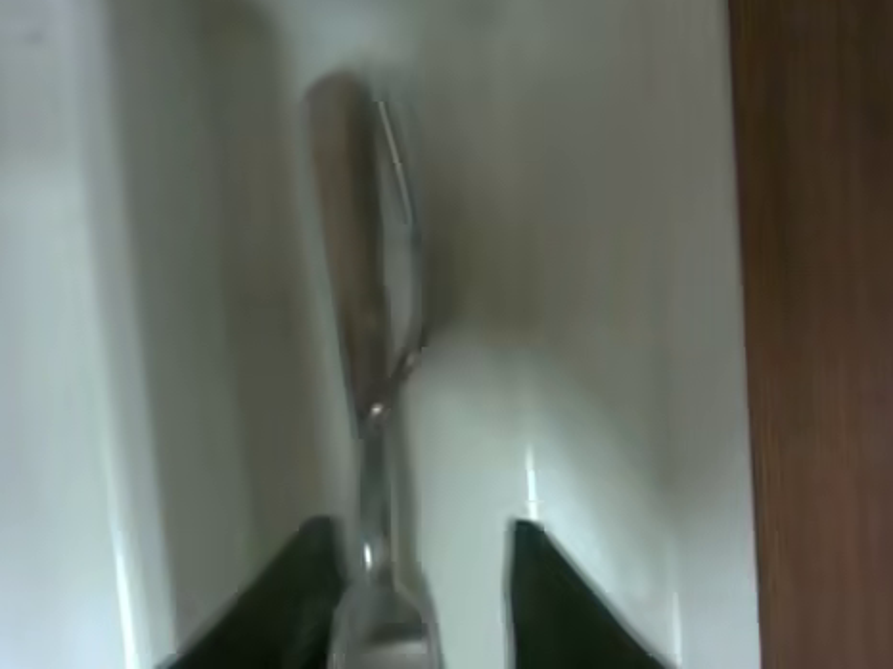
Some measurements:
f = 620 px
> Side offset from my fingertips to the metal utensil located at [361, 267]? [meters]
0.014 meters left
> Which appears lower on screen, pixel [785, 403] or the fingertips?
the fingertips
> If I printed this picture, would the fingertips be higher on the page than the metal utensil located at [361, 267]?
no
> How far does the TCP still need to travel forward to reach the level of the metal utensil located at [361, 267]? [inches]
roughly 2.9 inches
